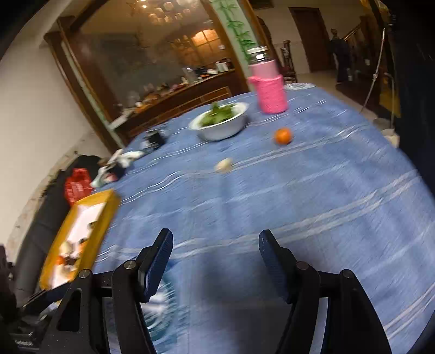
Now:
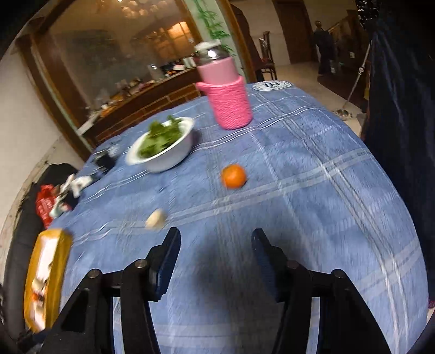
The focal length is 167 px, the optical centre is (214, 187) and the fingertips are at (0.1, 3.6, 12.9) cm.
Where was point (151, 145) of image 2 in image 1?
[211, 120]
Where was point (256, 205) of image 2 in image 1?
[302, 152]
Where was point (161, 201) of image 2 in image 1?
[225, 155]
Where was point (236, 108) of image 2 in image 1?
[277, 98]
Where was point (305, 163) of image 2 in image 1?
[330, 130]
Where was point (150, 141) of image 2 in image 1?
[209, 118]
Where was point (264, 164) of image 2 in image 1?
[301, 132]
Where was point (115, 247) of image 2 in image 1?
[183, 191]
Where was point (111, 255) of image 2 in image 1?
[176, 199]
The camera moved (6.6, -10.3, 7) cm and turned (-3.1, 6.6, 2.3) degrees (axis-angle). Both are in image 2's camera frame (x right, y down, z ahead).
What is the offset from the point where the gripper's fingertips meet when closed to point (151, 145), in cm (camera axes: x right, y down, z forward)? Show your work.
In image 1: (211, 120)
Lens distortion: too large to triangulate
Estimated depth ~ 30.0 cm
Right of the camera ~ -12.2 cm
Down from the camera ~ -8.3 cm
From the fingertips = (right, down, depth) - fingertips = (-12.2, -8.3, 30.0) - (0.1, 3.6, 12.9) = (-12.3, -11.9, 17.1) cm
Between the fingers? no
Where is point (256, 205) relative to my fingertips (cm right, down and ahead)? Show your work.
In image 1: (302, 152)
Lens distortion: too large to triangulate
Estimated depth ~ 19.9 cm
Right of the camera = (x - centre x) * depth / focal length = (256 - 214) * 19.9 / 167 = 5.0 cm
Down from the camera = (y - centre y) * depth / focal length = (205 - 187) * 19.9 / 167 = 2.1 cm
From the fingertips = (right, down, depth) - fingertips = (5.0, 2.1, 19.9) - (0.1, 3.6, 12.9) = (4.9, -1.5, 7.0) cm
Between the fingers? no
